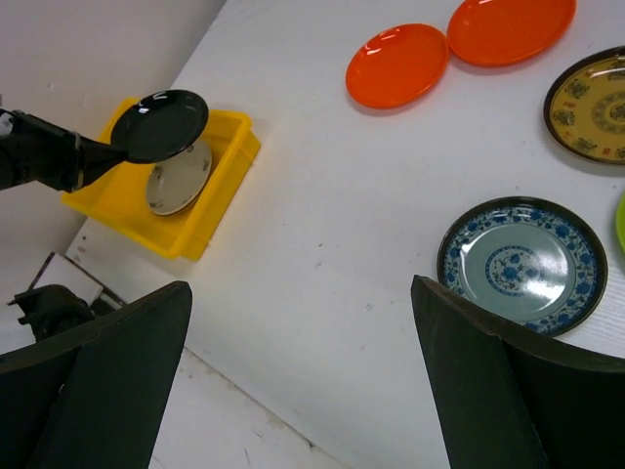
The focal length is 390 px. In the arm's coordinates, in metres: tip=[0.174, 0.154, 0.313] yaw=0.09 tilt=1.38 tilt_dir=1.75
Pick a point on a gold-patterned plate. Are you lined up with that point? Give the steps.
Gold-patterned plate: at (584, 103)
Where the gripper would land if lowered straight down: (436, 381)
Offset right in the picture ≈ 0.206 m
Offset up in the picture ≈ 0.272 m
Picture right, in the arm's axes = (cos(yaw), sin(yaw)) = (cos(0.09), sin(0.09)) = (0.996, 0.090)
Picture up, in the arm's axes = (-sin(yaw), cos(yaw)) = (-0.090, 0.996)
Move = offset right × picture right + offset up × picture up = 0.206 × (0.996, 0.090) + 0.272 × (-0.090, 0.996) = (0.181, 0.289) m
Target = tip + move = (0.174, 0.154) + (0.181, 0.289) = (0.355, 0.443) m
Length of the move = √(0.181² + 0.289²) = 0.341 m
Lined up (within 0.02 m)? 0.341 ≥ 0.02, so no
